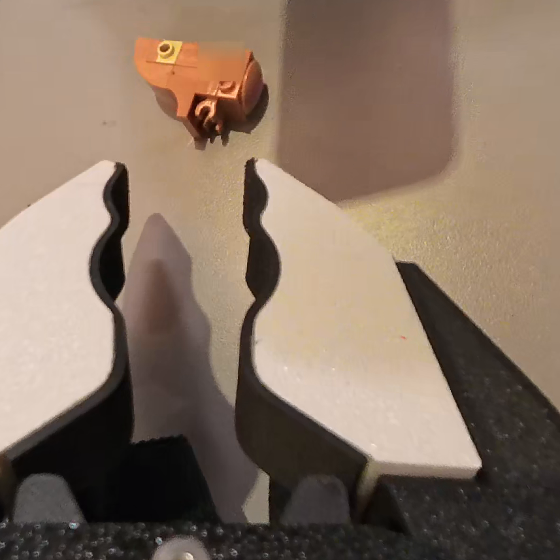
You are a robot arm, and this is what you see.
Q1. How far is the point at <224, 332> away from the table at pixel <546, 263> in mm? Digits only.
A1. 81

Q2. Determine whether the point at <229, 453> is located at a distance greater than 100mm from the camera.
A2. Yes

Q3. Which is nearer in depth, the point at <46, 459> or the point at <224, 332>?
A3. point at <46, 459>

